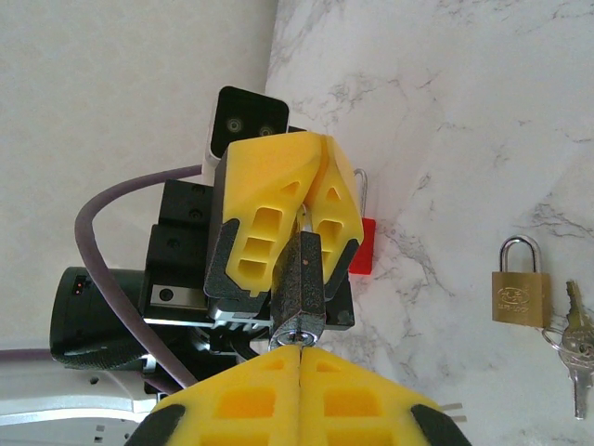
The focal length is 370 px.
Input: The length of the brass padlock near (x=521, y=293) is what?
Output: 4.2 centimeters
